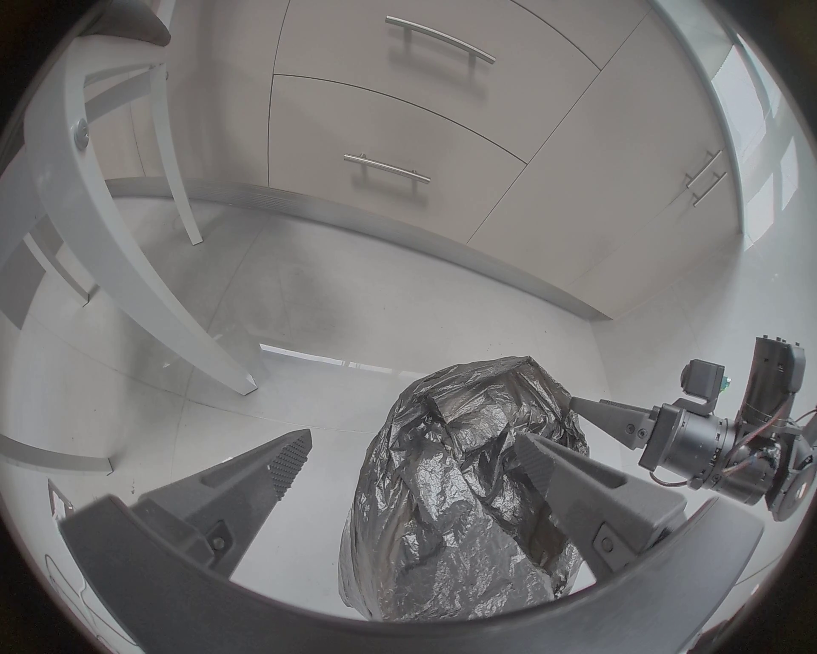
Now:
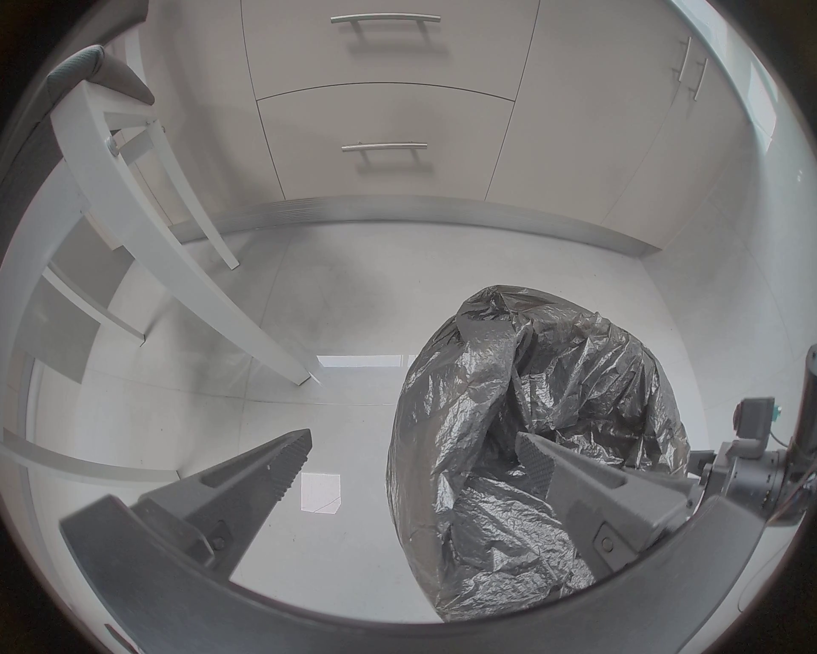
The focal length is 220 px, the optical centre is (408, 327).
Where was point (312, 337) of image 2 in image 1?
[266, 345]
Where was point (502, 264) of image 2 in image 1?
[465, 307]
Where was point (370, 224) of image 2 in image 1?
[349, 234]
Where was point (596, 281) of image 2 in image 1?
[545, 337]
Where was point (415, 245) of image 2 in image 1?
[388, 268]
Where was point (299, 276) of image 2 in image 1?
[263, 272]
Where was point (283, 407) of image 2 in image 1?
[226, 415]
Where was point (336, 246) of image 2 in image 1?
[308, 249]
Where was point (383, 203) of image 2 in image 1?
[367, 217]
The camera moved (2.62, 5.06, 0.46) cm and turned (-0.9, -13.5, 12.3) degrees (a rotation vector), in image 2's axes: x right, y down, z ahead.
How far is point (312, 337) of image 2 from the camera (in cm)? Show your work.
In image 1: (266, 345)
Lens distortion: too large to triangulate
Depth ≈ 38.8 cm
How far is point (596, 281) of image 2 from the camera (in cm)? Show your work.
In image 1: (545, 337)
Lens distortion: too large to triangulate
Depth ≈ 52.7 cm
